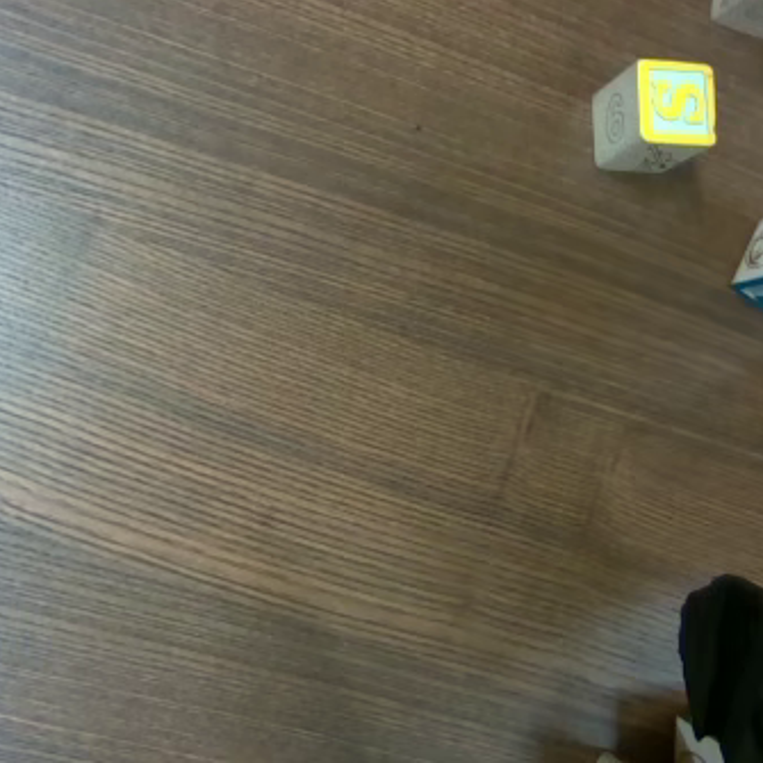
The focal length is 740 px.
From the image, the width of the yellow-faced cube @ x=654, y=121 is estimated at 41 millimetres.
